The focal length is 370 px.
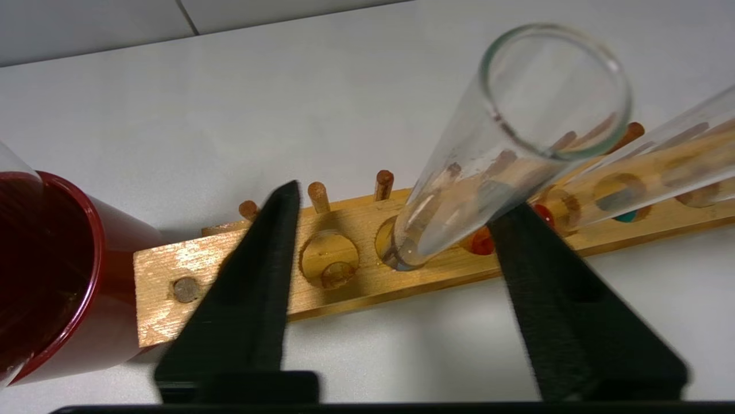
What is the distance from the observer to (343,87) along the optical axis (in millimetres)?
262

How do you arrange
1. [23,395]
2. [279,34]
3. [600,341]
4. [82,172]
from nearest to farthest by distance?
[600,341] → [23,395] → [82,172] → [279,34]

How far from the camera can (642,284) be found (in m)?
0.218

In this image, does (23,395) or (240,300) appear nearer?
(240,300)

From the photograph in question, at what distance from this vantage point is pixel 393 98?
25.9cm

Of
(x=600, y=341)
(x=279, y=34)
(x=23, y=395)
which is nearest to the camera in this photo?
(x=600, y=341)

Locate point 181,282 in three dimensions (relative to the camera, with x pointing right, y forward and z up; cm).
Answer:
(-6.6, 13.4, -2.8)

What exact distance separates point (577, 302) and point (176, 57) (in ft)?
0.977

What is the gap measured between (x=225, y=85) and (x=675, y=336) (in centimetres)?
32.4

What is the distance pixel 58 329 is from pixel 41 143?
184 mm

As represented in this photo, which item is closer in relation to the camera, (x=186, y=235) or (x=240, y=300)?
(x=240, y=300)

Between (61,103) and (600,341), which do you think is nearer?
(600,341)

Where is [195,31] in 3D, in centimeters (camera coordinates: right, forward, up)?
(-12.8, 27.9, 13.1)

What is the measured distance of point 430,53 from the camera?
271mm

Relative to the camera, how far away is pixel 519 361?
0.672 ft

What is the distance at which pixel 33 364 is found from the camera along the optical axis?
12.5 centimetres

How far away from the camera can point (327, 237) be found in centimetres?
14.0

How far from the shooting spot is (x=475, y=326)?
21.1cm

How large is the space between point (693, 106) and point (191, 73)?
35.6cm

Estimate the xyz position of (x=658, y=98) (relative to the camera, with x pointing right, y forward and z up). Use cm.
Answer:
(20.7, 25.8, 7.4)

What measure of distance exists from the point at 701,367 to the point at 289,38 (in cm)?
33.2

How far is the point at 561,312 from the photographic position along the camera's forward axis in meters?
0.074

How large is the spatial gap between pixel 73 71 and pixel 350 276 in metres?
0.277
